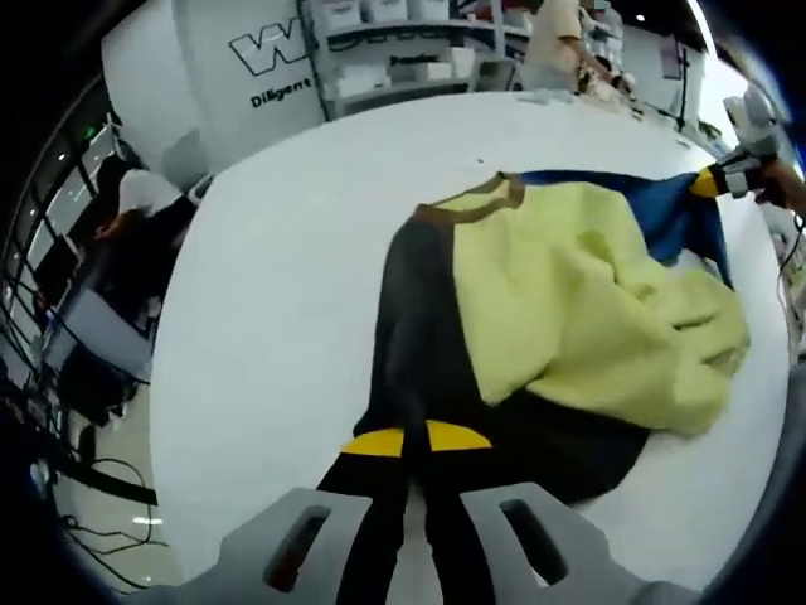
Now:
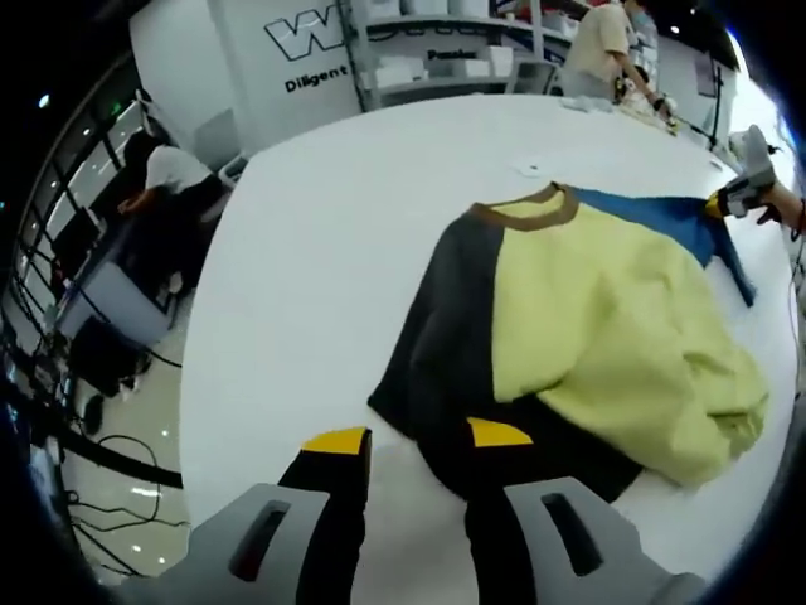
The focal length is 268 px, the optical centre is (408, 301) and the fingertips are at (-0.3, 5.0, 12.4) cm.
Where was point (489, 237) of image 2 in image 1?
[439, 235]
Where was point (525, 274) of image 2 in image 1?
[483, 265]
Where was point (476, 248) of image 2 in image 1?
[426, 248]
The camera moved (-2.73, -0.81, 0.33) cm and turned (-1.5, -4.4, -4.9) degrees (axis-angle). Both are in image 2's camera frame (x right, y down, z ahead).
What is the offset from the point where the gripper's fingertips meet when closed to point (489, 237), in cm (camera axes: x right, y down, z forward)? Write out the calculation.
Same point in image 1: (439, 235)
Lens distortion: too large to triangulate
Depth by eye: about 22.9 cm
Right of the camera: about 7.3 cm
Down from the camera: about -5.8 cm
From the fingertips = (right, down, depth) - fingertips = (7.3, -5.8, 22.9) - (-0.3, 5.0, 12.4) = (7.6, -10.8, 10.5) cm
Between the fingers? no
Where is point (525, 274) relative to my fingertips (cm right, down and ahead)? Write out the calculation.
Same point in image 1: (483, 265)
Lens distortion: too large to triangulate
Depth by eye: about 19.9 cm
Right of the camera: about 9.4 cm
Down from the camera: about -2.2 cm
From the fingertips = (right, down, depth) - fingertips = (9.4, -2.2, 19.9) - (-0.3, 5.0, 12.4) = (9.7, -7.2, 7.5) cm
Between the fingers? no
